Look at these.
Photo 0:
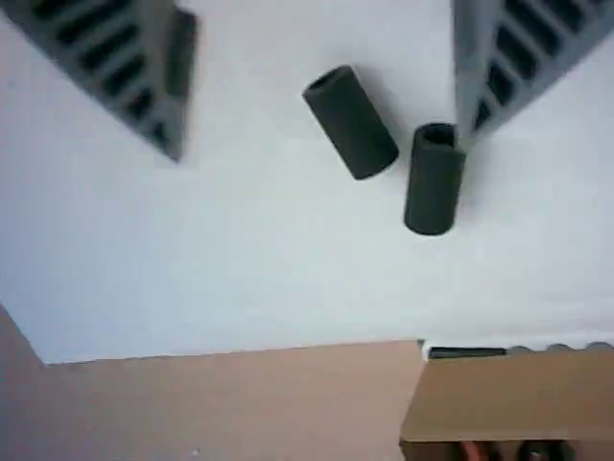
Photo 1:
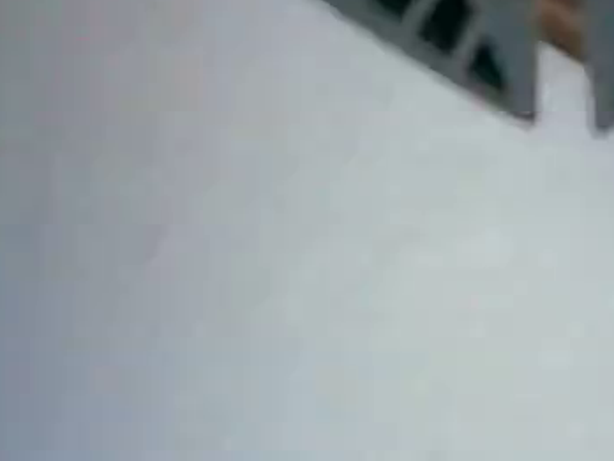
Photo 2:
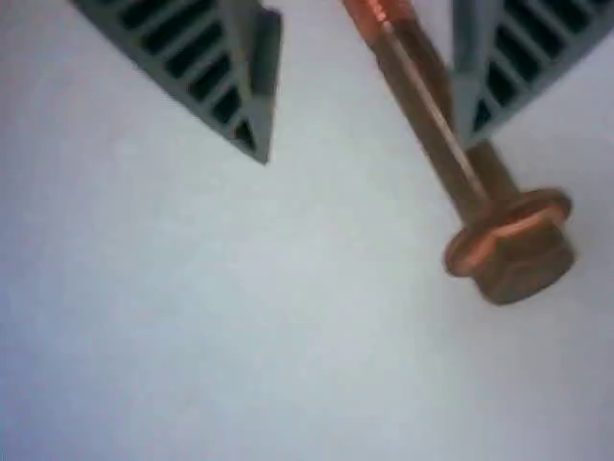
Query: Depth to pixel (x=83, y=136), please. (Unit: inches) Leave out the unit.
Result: 5.2
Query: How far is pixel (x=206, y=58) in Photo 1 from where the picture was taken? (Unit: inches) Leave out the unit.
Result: 10.9
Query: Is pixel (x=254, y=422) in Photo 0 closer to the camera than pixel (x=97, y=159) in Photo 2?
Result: No
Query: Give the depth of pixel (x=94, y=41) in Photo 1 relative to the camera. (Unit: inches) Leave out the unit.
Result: 10.6
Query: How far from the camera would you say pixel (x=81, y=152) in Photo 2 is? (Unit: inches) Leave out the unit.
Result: 5.2
